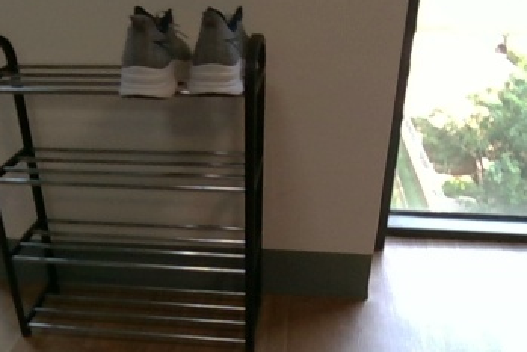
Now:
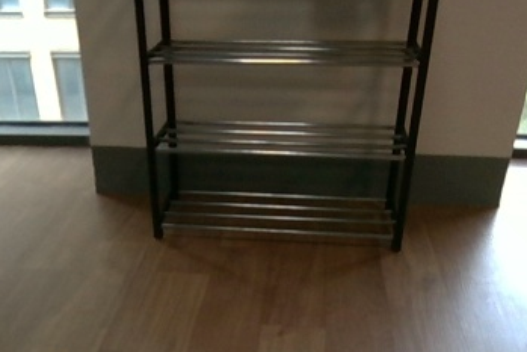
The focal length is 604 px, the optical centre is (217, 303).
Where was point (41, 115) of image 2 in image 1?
hidden
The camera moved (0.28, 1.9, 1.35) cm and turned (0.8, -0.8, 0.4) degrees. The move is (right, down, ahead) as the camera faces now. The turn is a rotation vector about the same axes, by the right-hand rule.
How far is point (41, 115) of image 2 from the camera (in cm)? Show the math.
Match in image 1: hidden, so can't triangulate
Estimated depth: about 180.9 cm
